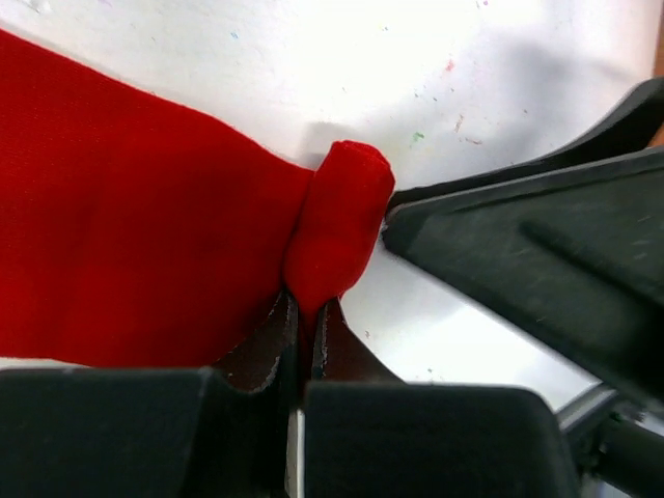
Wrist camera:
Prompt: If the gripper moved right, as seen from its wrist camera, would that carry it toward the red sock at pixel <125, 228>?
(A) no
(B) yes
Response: (A) no

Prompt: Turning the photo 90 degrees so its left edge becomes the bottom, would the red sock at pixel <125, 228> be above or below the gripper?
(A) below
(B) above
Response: (A) below

